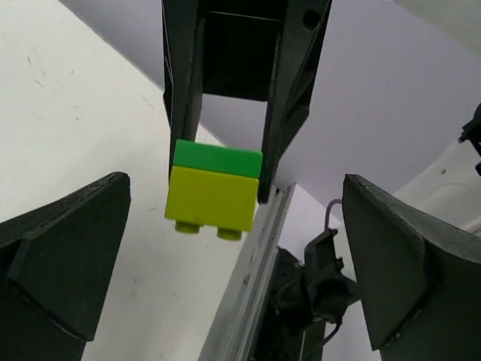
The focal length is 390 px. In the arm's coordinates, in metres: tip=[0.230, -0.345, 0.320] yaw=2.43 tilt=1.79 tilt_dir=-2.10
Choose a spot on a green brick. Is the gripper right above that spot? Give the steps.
Green brick: pixel (192, 154)
Spot straight below the gripper: (233, 182)
Error right in the picture: about -0.019 m
Error up in the picture: about 0.001 m
Picture right, in the arm's axes = (cos(yaw), sin(yaw)) = (cos(2.43), sin(2.43)) = (-0.757, 0.653)
Picture up, in the arm's axes = (-sin(yaw), cos(yaw)) = (-0.653, -0.757)
Move = error right * picture right + error up * picture up = -0.019 * (-0.757, 0.653) + 0.001 * (-0.653, -0.757) = (0.014, -0.013) m
New position = tip + move = (0.230, -0.345) + (0.014, -0.013) = (0.244, -0.358) m
Length of the move = sqrt(0.014^2 + (-0.013)^2) = 0.019 m
Lined up (within 0.02 m)? 0.019 < 0.02, so yes
